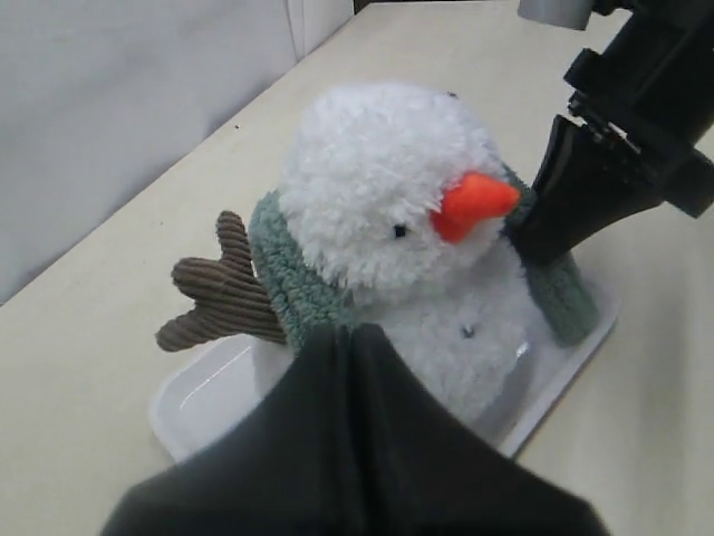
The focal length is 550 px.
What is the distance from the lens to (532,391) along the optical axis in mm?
317

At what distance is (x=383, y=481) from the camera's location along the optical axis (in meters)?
0.06

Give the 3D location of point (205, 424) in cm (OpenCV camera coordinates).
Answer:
(-9.0, 11.0, 33.4)

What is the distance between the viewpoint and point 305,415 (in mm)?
78

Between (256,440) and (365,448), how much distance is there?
18 mm

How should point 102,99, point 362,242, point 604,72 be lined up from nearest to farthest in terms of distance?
1. point 362,242
2. point 604,72
3. point 102,99

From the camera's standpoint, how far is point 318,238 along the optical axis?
232 millimetres

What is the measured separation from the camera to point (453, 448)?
0.07m

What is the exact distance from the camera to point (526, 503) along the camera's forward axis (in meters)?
0.06

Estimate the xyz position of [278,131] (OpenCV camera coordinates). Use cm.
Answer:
(-8.5, -12.5, 61.6)

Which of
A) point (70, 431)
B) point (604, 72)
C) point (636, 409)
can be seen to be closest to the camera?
point (604, 72)

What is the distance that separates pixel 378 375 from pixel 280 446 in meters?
0.03

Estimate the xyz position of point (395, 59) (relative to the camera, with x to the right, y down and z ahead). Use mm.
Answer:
(54, -240, 721)

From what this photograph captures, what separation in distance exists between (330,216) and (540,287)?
0.487ft

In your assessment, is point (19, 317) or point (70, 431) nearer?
point (70, 431)

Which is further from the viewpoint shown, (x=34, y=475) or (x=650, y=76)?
(x=34, y=475)

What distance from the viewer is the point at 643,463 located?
0.28 m

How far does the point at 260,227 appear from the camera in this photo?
25.6 cm

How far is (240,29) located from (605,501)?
1.922 ft

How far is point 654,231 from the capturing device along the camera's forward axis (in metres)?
0.40

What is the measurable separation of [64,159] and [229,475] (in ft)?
1.60

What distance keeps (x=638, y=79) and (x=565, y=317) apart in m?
0.14

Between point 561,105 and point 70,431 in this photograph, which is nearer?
point 70,431
